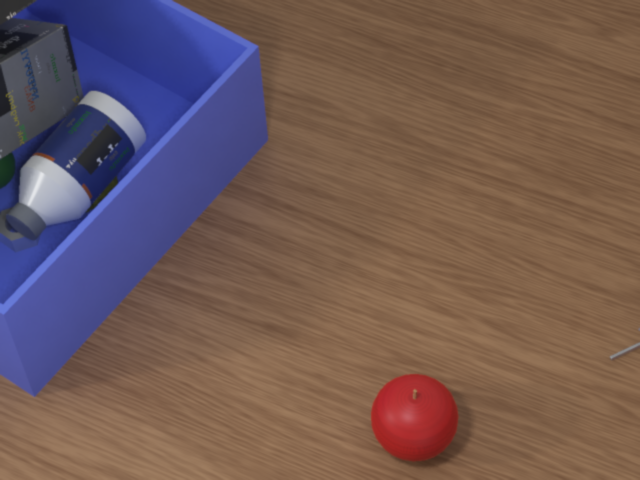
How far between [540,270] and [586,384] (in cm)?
10.8

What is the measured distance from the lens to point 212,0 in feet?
4.843

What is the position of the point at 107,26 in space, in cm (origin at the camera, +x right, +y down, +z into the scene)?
(-18.2, -18.3, 140.0)

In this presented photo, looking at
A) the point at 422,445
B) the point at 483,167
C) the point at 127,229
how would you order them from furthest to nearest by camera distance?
the point at 483,167, the point at 127,229, the point at 422,445

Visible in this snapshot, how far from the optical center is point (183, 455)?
1.219m

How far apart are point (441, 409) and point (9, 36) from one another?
0.475m

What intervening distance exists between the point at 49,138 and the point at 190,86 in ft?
0.470

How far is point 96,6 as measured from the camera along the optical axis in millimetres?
1387

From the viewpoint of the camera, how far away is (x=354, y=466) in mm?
1208

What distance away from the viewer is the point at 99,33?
1418 mm

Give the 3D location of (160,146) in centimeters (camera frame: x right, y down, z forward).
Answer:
(-12.0, -7.0, 123.2)

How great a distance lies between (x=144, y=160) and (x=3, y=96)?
14.8cm

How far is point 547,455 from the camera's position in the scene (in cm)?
120.7

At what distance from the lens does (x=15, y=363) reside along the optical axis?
4.000 feet

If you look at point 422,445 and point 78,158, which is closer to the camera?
point 422,445

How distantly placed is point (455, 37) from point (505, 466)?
419 millimetres

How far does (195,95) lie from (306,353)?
26.5 cm

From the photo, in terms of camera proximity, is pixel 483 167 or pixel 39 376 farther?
pixel 483 167

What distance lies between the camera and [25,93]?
4.312 feet

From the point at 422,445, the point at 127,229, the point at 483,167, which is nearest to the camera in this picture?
the point at 422,445

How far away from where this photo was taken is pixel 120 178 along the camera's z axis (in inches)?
53.66

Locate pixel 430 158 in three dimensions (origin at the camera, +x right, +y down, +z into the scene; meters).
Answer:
(0.092, -0.068, 1.366)
